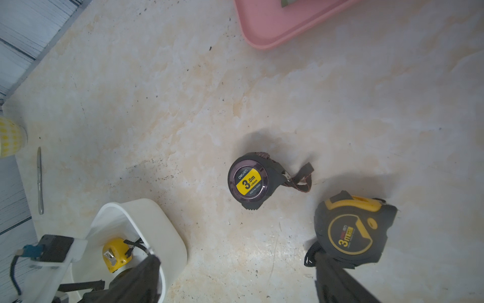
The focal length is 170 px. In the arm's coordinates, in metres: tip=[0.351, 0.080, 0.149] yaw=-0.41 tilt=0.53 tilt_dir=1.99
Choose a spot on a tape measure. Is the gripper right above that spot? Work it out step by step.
Tape measure: at (353, 220)
Going straight down, the gripper lands at: (282, 191)
Gap right in the picture ≈ 0.073 m
Gap up in the picture ≈ -0.008 m
Picture right, in the arm's axes = (cos(yaw), sin(yaw)) = (cos(-0.41), sin(-0.41)) = (0.917, -0.399)
Picture up, in the arm's axes = (-sin(yaw), cos(yaw)) = (0.399, 0.917)
Move = gap right × picture right + gap up × picture up = 0.073 × (0.917, -0.399) + (-0.008) × (0.399, 0.917) = (0.064, -0.036) m
Goal = tip + move = (0.351, 0.080) + (0.064, -0.036) = (0.415, 0.044) m
Distance to move = √(0.064² + (-0.036)²) = 0.073 m
Lined up (within 0.02 m)? 0.073 ≥ 0.02, so no
